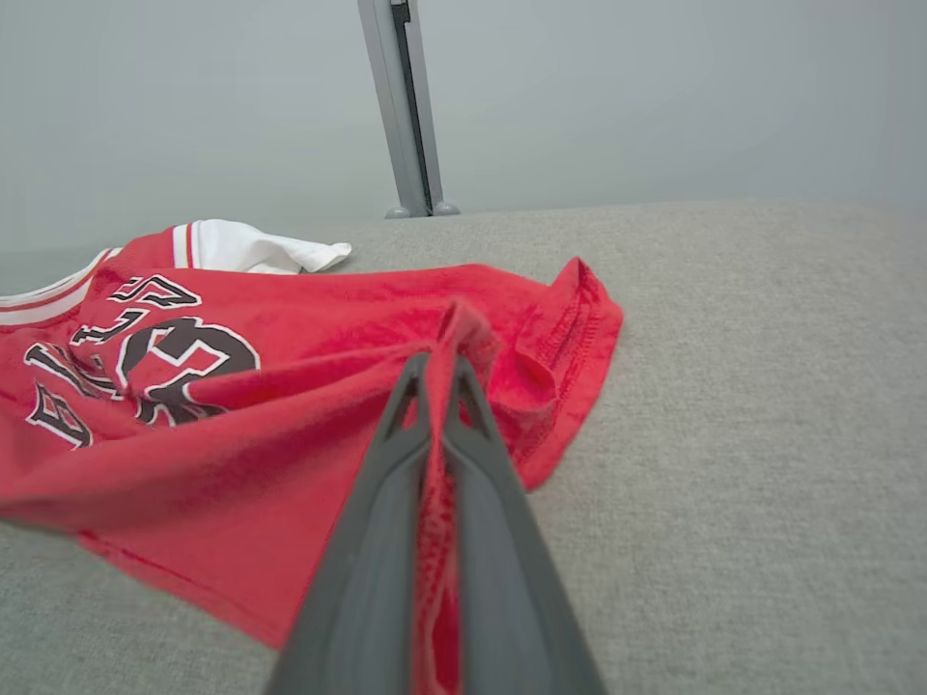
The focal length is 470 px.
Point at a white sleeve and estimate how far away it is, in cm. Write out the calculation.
Pixel: (219, 244)
Opposite edges: (174, 241), (348, 254)
Apparent span = sqrt((348 - 174)^2 + (254 - 241)^2) = 174 px
Physical span ≈ 11.6 cm
Depth = focal length * physical span / apparent span = 470 * 11.6 / 174 = 31.3 cm
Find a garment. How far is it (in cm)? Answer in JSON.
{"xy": [159, 392], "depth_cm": 20.1}
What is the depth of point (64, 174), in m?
0.74
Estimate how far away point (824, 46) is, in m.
0.48
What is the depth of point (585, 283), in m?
0.24
